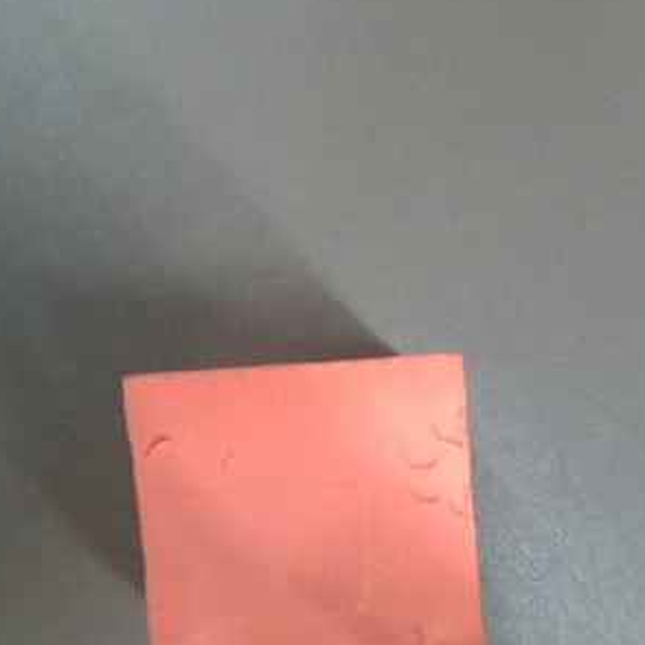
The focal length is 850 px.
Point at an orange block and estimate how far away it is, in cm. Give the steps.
Position in the image: (306, 496)
Edge pixels: (145, 552), (473, 522)
Size in pixels = √((473 - 145)² + (552 - 522)²) = 329 px
True size ≈ 5.7 cm
Distance = focal length · true size / size in pixels = 850 · 5.7 / 329 = 14.7 cm
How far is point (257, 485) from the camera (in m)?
0.147
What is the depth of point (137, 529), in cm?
20.4
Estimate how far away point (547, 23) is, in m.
0.212
